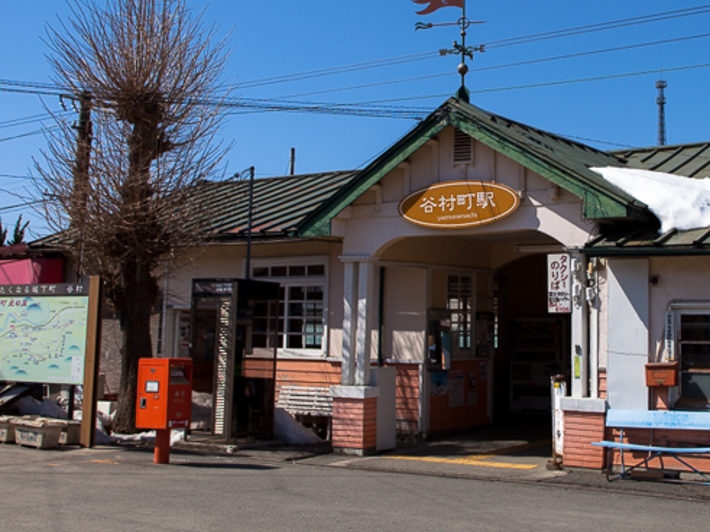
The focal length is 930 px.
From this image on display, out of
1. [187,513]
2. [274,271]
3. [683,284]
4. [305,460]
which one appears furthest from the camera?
[274,271]

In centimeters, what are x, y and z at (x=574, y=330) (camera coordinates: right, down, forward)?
(300, 88, 1253)

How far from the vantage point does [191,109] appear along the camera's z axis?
54.1ft

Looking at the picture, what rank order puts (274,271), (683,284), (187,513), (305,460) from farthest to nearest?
1. (274,271)
2. (305,460)
3. (683,284)
4. (187,513)

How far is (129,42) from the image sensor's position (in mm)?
16356

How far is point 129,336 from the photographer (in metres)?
16.3

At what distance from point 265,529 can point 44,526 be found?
6.40 feet

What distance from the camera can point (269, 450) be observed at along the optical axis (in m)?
14.9

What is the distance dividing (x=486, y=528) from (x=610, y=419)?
378cm

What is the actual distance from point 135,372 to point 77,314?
1.76 meters

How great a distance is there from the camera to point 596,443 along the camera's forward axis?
38.4 feet

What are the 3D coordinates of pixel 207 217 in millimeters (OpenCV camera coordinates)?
(-2575, -858, 16633)

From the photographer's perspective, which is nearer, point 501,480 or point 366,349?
point 501,480

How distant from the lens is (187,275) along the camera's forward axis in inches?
705

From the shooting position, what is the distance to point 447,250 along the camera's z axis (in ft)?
52.9

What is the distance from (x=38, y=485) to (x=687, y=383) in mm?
7965

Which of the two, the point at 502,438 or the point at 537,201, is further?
the point at 502,438

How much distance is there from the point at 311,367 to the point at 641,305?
21.1 ft

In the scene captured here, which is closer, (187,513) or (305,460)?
(187,513)

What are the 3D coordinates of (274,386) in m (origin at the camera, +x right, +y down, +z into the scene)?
(-1.33, 1.99, 15.68)

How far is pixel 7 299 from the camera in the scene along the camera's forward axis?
52.8 feet

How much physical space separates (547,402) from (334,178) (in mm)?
6407

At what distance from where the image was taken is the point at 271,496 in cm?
1041
